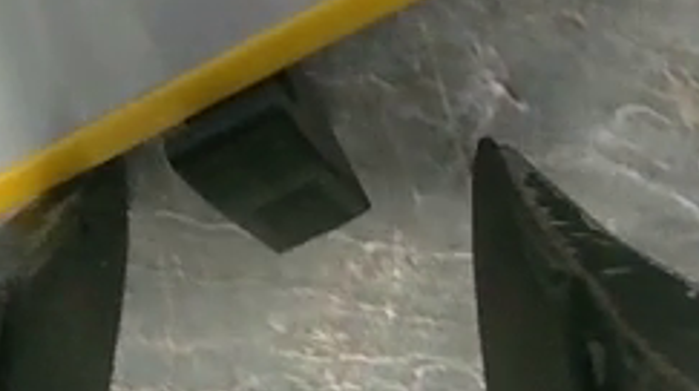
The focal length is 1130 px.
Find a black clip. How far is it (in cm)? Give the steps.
Position in the image: (268, 162)
Edges: (211, 203), (332, 137)
Size in the image = sqrt((332 - 211)^2 + (203 - 137)^2) = 138 px
Actual size: about 1.8 cm
Depth = focal length * actual size / size in the image = 1130 * 1.8 / 138 = 14.7 cm
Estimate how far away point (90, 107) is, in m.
0.148
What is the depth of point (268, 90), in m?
0.144
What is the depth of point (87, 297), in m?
0.144
